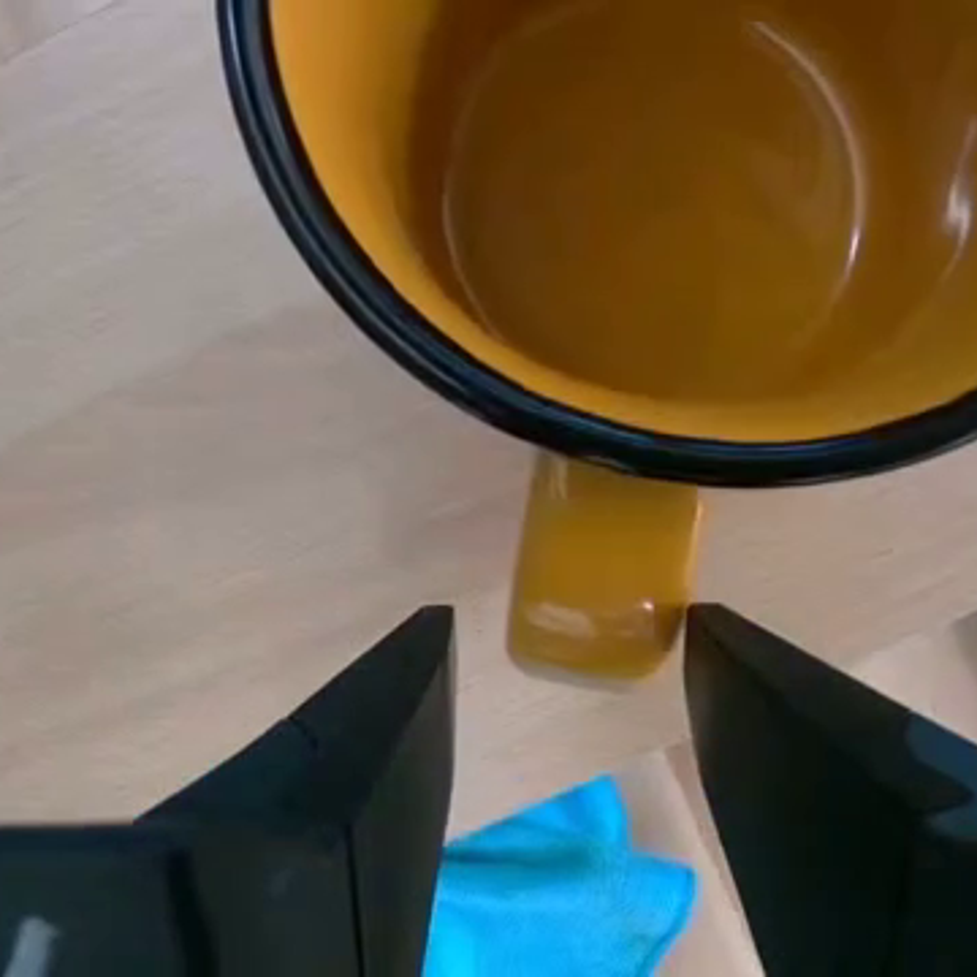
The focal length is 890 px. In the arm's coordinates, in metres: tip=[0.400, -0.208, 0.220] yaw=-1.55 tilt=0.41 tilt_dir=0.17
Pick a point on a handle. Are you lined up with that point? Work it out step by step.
Handle: pixel (609, 525)
Where the gripper would land: (580, 636)
Error right in the image ≈ 0.003 m
Error up in the image ≈ 0.015 m
Image right, in the arm's axes = (cos(yaw), sin(yaw)) = (cos(-1.55), sin(-1.55)) = (0.021, -1.000)
Image up, in the arm's axes = (-sin(yaw), cos(yaw)) = (1.000, 0.021)
Move = error right · image right + error up · image up = 0.003 · (0.021, -1.000) + 0.015 · (1.000, 0.021) = (0.015, -0.003) m
Goal = tip + move = (0.400, -0.208) + (0.015, -0.003) = (0.415, -0.211) m
Distance to move = √(0.015² + (-0.003)²) = 0.015 m
Lined up (within 0.02 m)? 0.015 < 0.02, so yes
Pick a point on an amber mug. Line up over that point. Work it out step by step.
Amber mug: pixel (747, 234)
Where the gripper would land: (580, 636)
Error right in the image ≈ 0.030 m
Error up in the image ≈ 0.065 m
Image right, in the arm's axes = (cos(yaw), sin(yaw)) = (cos(-1.55), sin(-1.55)) = (0.021, -1.000)
Image up, in the arm's axes = (-sin(yaw), cos(yaw)) = (1.000, 0.021)
Move = error right · image right + error up · image up = 0.030 · (0.021, -1.000) + 0.065 · (1.000, 0.021) = (0.066, -0.029) m
Goal = tip + move = (0.400, -0.208) + (0.066, -0.029) = (0.466, -0.237) m
Distance to move = √(0.066² + (-0.029)²) = 0.072 m
Lined up to begin with (within 0.02 m)? 0.072 ≥ 0.02, so no
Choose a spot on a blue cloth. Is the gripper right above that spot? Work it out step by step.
Blue cloth: pixel (554, 905)
Where the gripper would land: (580, 636)
Error right in the image ≈ -0.004 m
Error up in the image ≈ -0.114 m
Image right, in the arm's axes = (cos(yaw), sin(yaw)) = (cos(-1.55), sin(-1.55)) = (0.021, -1.000)
Image up, in the arm's axes = (-sin(yaw), cos(yaw)) = (1.000, 0.021)
Move = error right · image right + error up · image up = -0.004 · (0.021, -1.000) + (-0.114) · (1.000, 0.021) = (-0.114, 0.002) m
Goal = tip + move = (0.400, -0.208) + (-0.114, 0.002) = (0.286, -0.206) m
Distance to move = √((-0.114)² + 0.002²) = 0.114 m
Lined up (within 0.02 m)? 0.114 ≥ 0.02, so no
